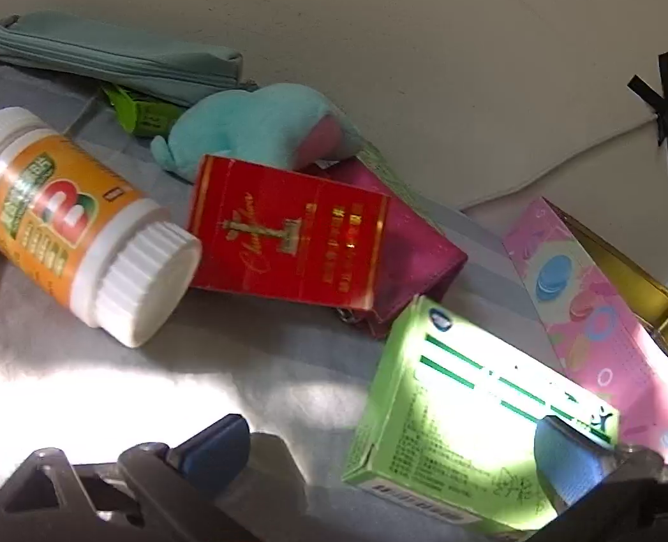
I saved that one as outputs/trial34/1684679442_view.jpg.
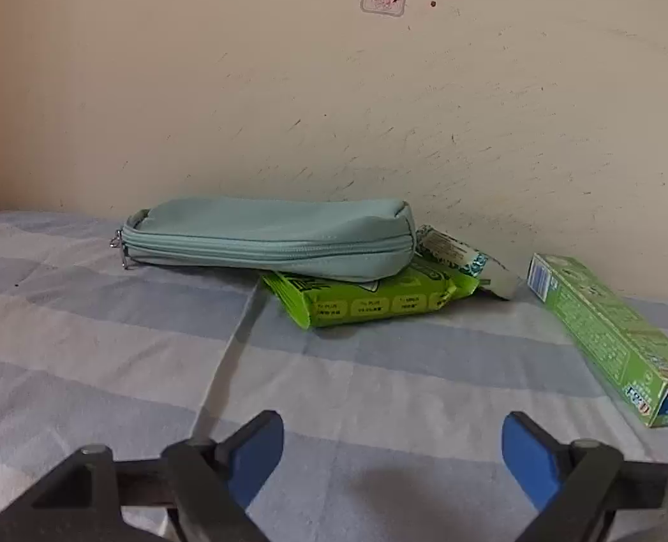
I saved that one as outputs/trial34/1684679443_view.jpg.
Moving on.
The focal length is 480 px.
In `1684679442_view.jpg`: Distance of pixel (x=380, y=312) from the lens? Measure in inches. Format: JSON {"value_in": 8.8}
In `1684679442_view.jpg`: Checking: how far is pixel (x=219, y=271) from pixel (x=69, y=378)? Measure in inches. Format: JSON {"value_in": 2.9}
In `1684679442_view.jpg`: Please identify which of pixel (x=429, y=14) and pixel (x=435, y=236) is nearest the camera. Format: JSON {"value": "pixel (x=435, y=236)"}
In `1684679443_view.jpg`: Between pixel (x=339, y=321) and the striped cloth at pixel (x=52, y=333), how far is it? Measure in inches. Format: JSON {"value_in": 6.6}
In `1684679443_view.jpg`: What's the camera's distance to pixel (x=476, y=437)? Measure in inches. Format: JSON {"value_in": 7.5}
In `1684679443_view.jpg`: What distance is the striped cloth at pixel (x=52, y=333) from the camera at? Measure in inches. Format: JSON {"value_in": 9.4}
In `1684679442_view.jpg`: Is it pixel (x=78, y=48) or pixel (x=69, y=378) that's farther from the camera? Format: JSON {"value": "pixel (x=78, y=48)"}
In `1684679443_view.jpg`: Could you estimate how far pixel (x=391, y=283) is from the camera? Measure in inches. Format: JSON {"value_in": 11.2}
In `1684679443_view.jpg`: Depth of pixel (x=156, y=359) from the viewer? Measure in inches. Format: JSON {"value_in": 9.0}
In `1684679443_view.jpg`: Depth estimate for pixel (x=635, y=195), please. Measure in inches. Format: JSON {"value_in": 13.6}
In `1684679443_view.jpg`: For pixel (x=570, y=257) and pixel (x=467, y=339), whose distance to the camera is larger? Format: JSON {"value": "pixel (x=570, y=257)"}
